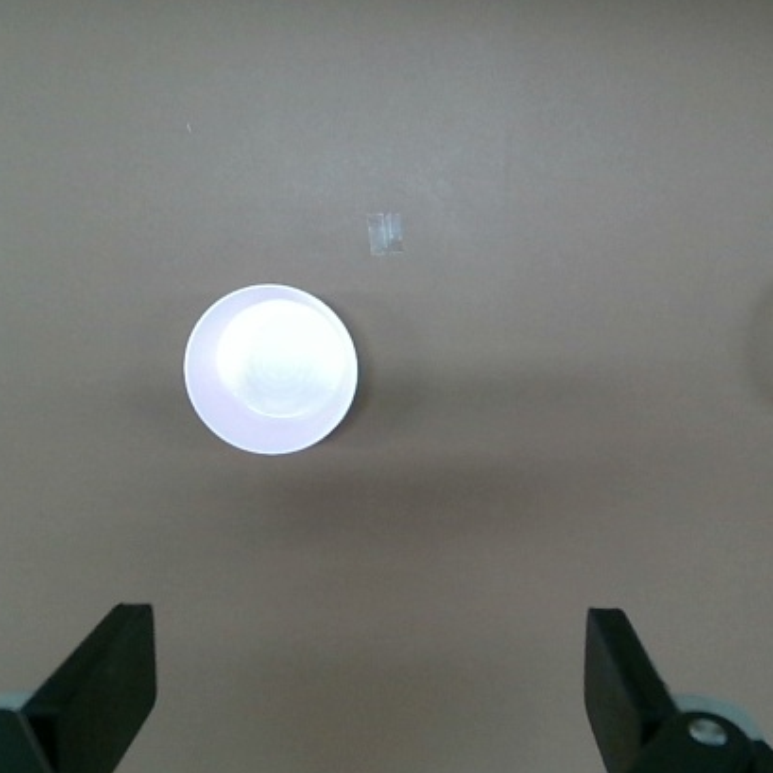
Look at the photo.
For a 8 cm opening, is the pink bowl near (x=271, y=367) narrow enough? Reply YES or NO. NO
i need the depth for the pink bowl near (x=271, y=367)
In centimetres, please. about 55.2 cm
